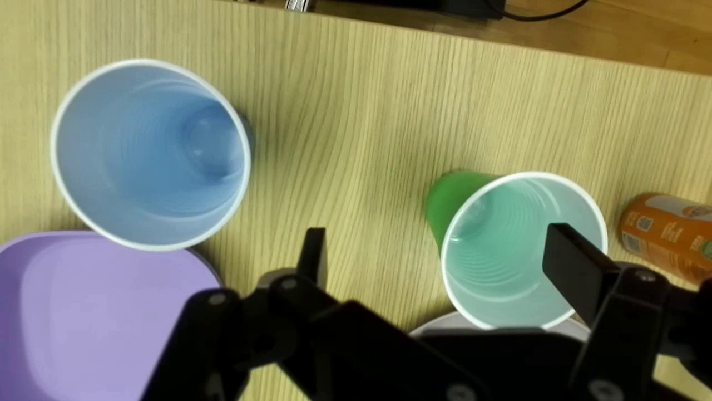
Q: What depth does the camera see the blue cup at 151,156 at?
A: 0.27 meters
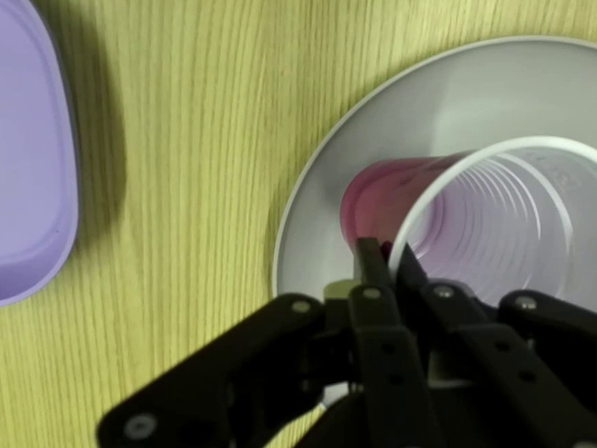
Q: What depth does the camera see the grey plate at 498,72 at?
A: 0.27 meters
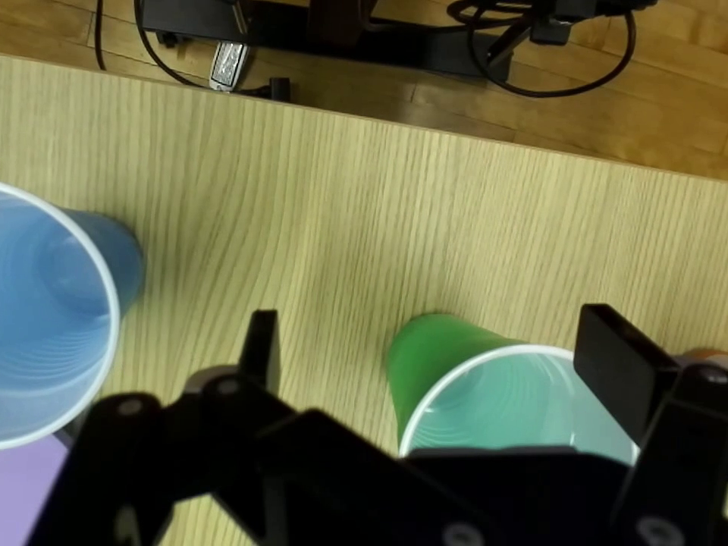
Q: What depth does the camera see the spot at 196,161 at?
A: 0.29 meters
